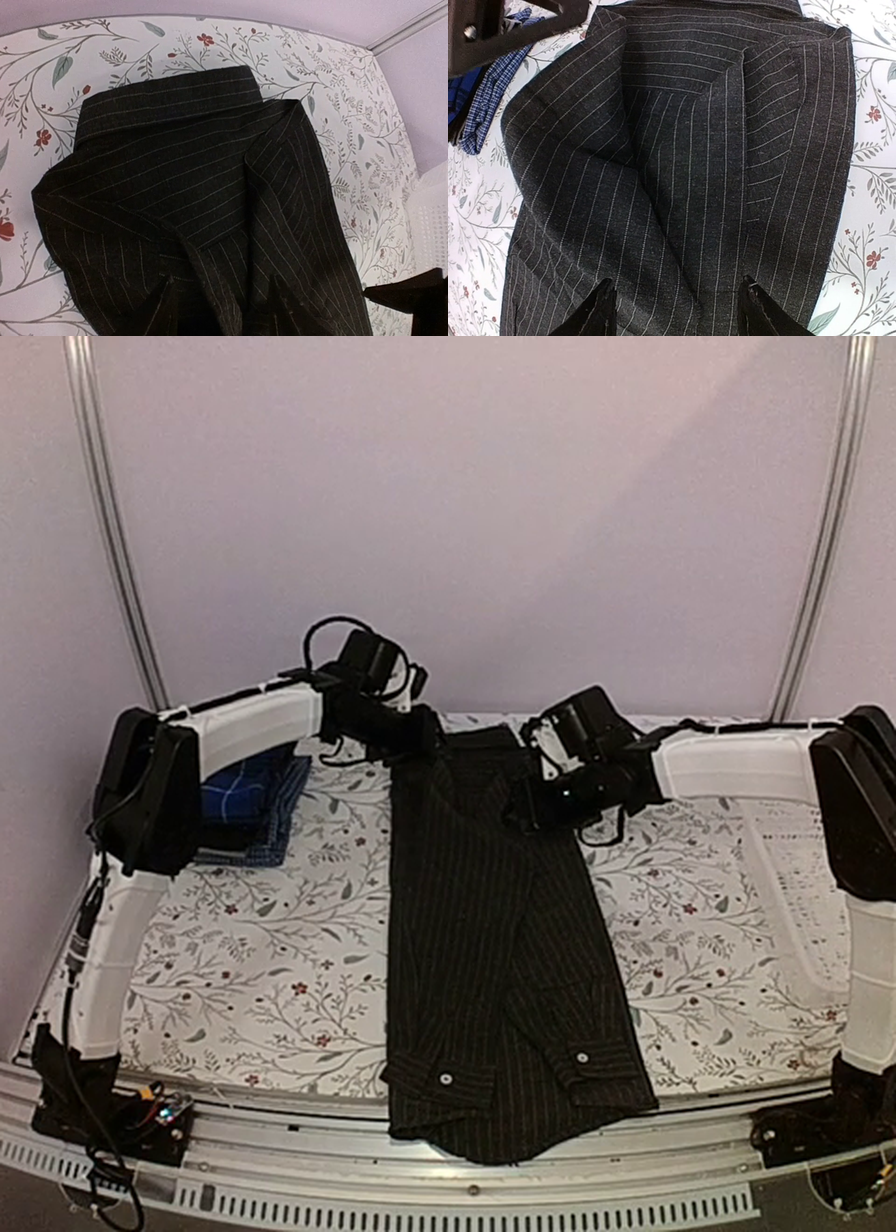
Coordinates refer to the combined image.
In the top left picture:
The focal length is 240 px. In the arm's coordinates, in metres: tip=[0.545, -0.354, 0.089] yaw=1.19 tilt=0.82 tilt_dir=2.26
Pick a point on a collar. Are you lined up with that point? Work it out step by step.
Collar: at (168, 91)
Where the gripper would land if lowered vertically: (194, 272)
Gap right in the picture ≈ -0.015 m
Gap up in the picture ≈ 0.122 m
Picture right, in the arm's axes = (cos(yaw), sin(yaw)) = (cos(1.19), sin(1.19)) = (0.372, 0.928)
Picture up, in the arm's axes = (-sin(yaw), cos(yaw)) = (-0.928, 0.372)
Move = gap right * picture right + gap up * picture up = -0.015 * (0.372, 0.928) + 0.122 * (-0.928, 0.372) = (-0.119, 0.031) m
Target = tip + move = (0.545, -0.354) + (-0.119, 0.031) = (0.426, -0.323) m
Length of the move = sqrt((-0.119)^2 + 0.031^2) = 0.123 m
Lined up (within 0.02 m)? 0.123 >= 0.02, so no
